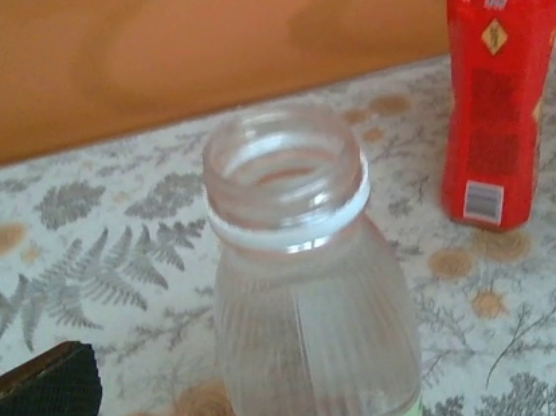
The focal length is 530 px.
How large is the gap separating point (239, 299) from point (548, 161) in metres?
0.350

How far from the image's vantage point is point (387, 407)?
0.483 ft

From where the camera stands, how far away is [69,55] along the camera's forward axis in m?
0.525

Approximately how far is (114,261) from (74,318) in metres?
0.052

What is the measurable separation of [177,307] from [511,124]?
240mm

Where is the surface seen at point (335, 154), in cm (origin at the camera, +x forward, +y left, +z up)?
(12.7, -1.4, 1.3)

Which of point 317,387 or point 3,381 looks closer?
point 3,381

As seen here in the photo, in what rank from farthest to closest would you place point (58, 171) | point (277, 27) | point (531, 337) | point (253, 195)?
1. point (277, 27)
2. point (58, 171)
3. point (531, 337)
4. point (253, 195)

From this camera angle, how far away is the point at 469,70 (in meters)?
0.285

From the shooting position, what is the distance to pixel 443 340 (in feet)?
0.974

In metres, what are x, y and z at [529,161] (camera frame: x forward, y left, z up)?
(0.311, -0.157, 0.029)

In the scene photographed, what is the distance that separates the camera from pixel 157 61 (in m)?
0.543

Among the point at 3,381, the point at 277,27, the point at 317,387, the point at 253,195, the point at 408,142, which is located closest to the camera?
the point at 3,381

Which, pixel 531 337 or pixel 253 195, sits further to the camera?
pixel 531 337

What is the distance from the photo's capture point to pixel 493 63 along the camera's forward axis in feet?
0.896

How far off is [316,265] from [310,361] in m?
0.028

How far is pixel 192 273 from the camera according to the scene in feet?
1.238

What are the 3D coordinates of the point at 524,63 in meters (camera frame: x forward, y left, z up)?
(0.266, -0.132, 0.078)

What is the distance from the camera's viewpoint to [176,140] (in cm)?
51.5

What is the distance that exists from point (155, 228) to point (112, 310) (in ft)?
0.256

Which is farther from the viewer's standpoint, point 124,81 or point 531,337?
point 124,81

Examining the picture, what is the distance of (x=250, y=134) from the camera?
0.130m

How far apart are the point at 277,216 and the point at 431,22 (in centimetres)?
53.7
